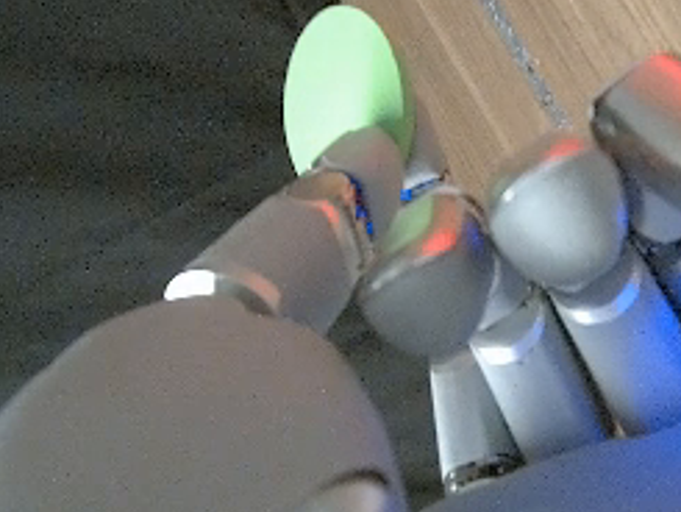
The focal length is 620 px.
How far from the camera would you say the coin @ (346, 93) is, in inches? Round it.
about 6 inches
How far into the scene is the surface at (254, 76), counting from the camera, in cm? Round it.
about 73 centimeters
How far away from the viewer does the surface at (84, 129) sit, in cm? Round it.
about 73 centimeters
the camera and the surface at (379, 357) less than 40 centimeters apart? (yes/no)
no
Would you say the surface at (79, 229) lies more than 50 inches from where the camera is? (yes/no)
no
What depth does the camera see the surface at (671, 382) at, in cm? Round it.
about 8 centimeters
